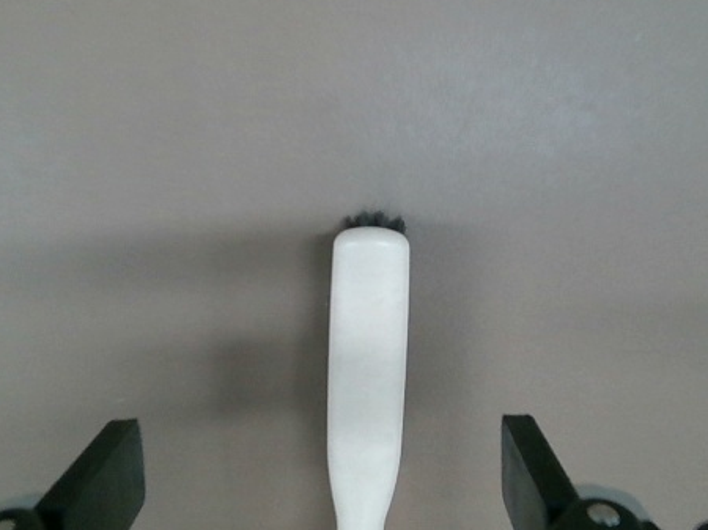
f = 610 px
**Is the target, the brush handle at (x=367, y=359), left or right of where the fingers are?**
Right.

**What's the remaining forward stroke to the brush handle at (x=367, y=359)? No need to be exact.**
Roughly 0.13 meters.

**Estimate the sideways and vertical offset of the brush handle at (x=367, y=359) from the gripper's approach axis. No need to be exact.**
Right 0.01 meters / down 0.03 meters.

